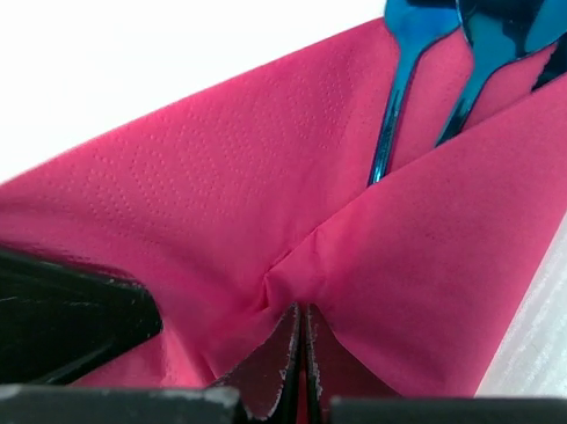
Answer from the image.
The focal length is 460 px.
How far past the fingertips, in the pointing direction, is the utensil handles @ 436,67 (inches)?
1.6 in.
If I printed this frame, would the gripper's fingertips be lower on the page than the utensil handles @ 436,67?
Yes.
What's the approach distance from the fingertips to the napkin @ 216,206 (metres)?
0.019 m.
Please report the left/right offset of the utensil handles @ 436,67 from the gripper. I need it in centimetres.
Right by 3.8 cm.
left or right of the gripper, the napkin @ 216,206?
Left.
